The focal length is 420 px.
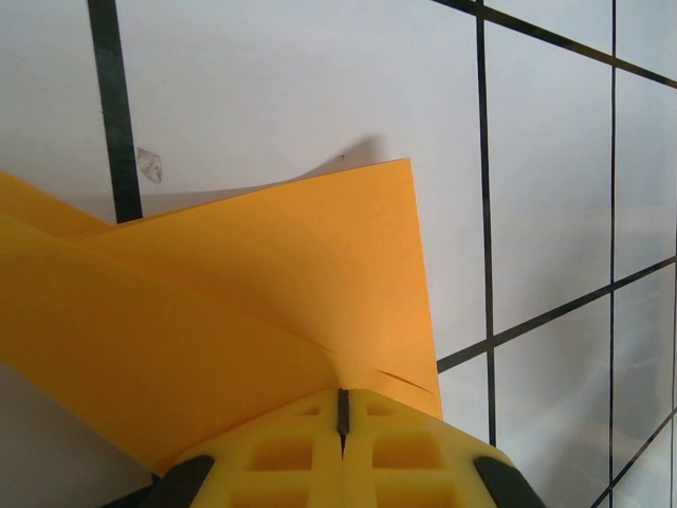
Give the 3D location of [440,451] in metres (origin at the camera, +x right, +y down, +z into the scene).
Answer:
(0.016, 0.031, 0.066)

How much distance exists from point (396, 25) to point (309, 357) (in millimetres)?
80

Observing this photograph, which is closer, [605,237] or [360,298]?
[360,298]

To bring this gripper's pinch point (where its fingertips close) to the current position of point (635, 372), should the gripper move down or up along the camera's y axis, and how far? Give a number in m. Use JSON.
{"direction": "down", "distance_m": 0.027}

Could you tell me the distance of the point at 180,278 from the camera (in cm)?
7.0

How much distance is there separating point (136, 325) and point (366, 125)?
64 mm

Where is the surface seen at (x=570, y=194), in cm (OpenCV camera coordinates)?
(9.1, -2.4, 16.2)

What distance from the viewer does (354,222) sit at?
0.299 feet

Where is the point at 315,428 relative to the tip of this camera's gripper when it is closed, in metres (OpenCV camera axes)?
(-0.005, -0.004, -0.021)

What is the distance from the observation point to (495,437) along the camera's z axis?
13.8cm

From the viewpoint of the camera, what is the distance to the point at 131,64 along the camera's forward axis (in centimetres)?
6.6

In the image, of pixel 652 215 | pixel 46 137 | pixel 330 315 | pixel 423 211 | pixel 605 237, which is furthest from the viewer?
pixel 652 215

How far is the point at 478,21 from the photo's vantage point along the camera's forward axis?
0.120m

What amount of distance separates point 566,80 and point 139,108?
15.3 cm

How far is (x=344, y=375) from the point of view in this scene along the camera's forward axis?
0.304ft

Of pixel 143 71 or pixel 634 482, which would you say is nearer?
pixel 143 71

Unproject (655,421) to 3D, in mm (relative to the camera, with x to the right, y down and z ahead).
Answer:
(188, 97, 244)

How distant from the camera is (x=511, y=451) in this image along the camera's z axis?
0.475ft

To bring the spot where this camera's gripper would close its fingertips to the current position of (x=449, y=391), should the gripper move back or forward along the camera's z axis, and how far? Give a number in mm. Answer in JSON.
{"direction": "forward", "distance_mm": 27}

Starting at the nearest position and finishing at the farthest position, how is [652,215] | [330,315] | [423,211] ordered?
[330,315]
[423,211]
[652,215]

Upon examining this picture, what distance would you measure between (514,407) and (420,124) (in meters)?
0.103

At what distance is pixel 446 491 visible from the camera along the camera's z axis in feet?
0.192

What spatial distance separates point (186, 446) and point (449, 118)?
0.100 meters

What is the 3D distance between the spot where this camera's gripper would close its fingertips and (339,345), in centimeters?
1.5

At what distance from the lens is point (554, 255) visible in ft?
0.512

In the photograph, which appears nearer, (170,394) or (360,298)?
(170,394)

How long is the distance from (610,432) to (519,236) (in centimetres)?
13.3
